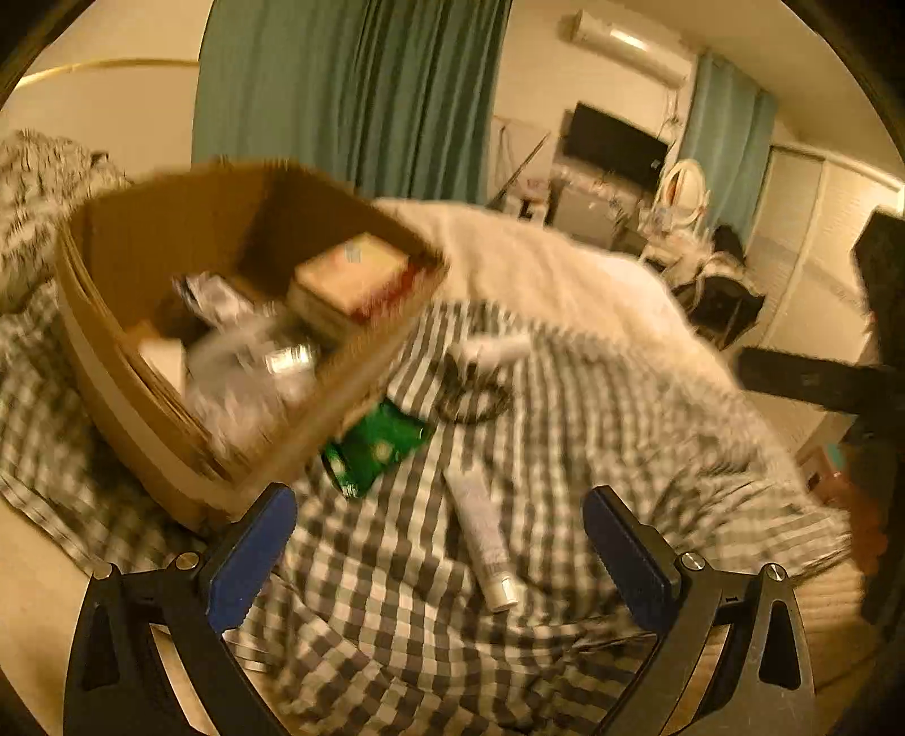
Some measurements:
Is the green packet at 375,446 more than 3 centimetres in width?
Yes
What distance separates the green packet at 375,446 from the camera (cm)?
~25.3 centimetres
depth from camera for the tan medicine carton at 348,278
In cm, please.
~24.4 centimetres
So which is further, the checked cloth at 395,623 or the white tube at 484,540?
The white tube
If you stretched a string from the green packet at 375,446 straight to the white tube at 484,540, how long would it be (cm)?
~10.3 centimetres
